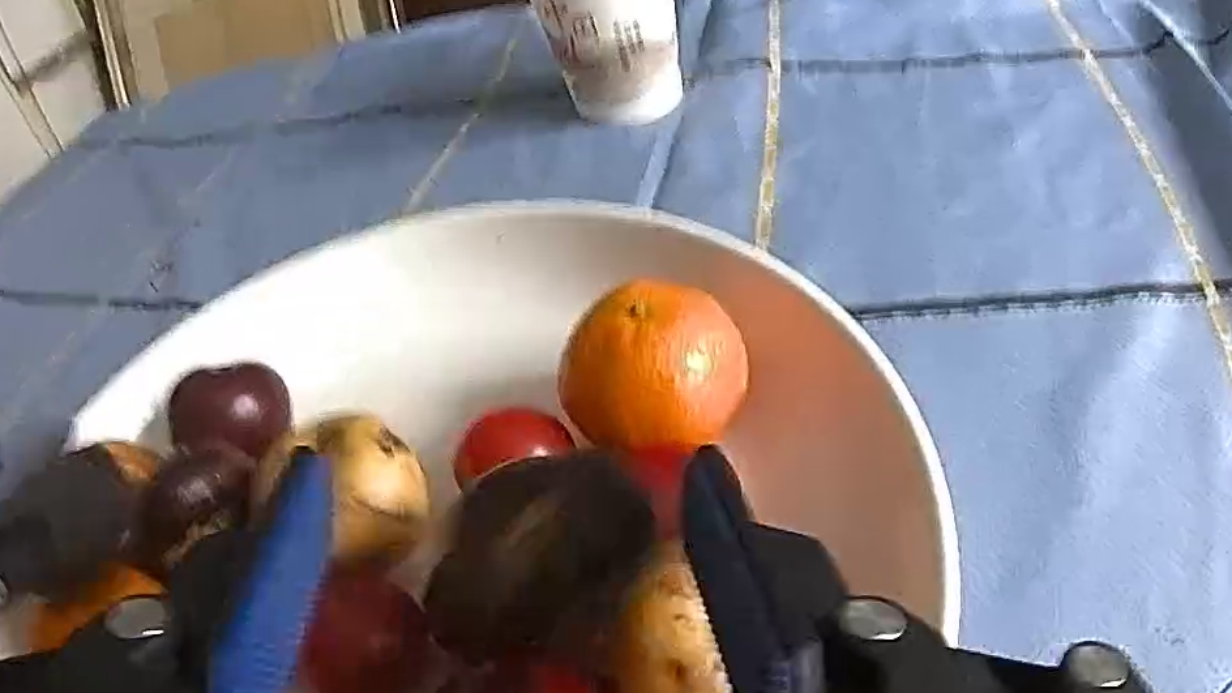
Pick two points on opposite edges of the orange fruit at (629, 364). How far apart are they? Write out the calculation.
Real size ≈ 4.5 cm
Opposite edges: (561, 364), (747, 364)
Apparent size = 747 - 561 = 186 px
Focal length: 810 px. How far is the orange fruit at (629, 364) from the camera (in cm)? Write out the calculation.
Depth = focal length · real size / apparent size = 810 · 4.5 / 186 = 19.6 cm
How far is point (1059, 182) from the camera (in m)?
0.246
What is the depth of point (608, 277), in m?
0.244
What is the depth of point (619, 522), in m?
0.144
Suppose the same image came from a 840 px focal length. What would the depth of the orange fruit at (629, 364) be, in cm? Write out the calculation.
Depth = focal length · real size / apparent size = 840 · 4.5 / 186 = 20.3 cm
